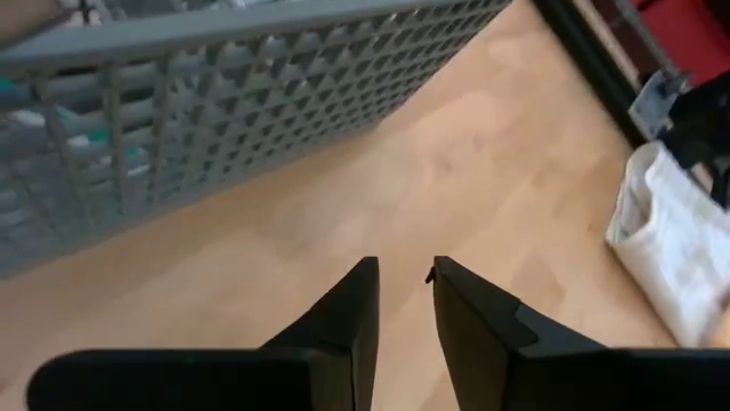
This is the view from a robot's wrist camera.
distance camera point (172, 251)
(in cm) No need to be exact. 17
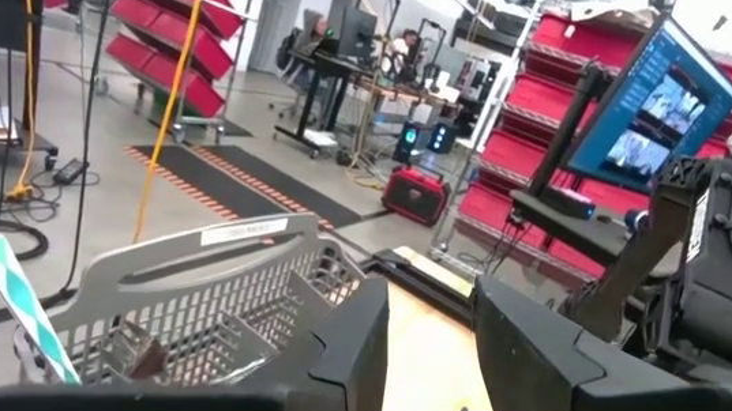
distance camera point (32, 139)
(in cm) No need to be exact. 235
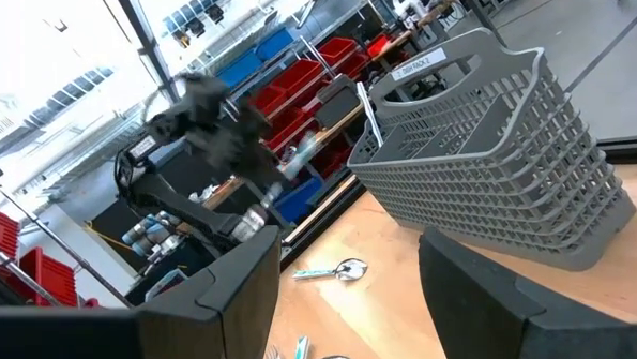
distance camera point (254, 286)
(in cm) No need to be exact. 7
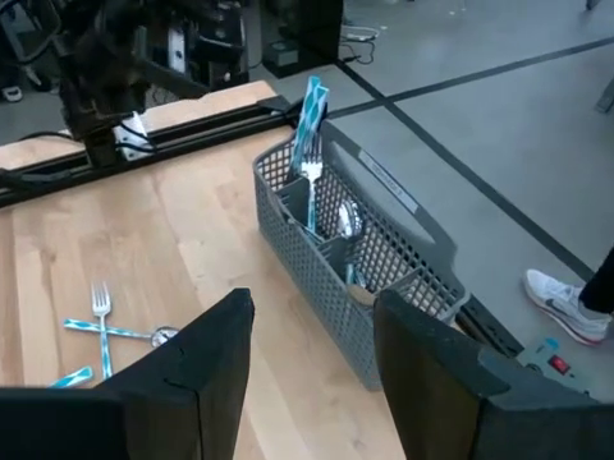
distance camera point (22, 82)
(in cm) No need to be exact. 242
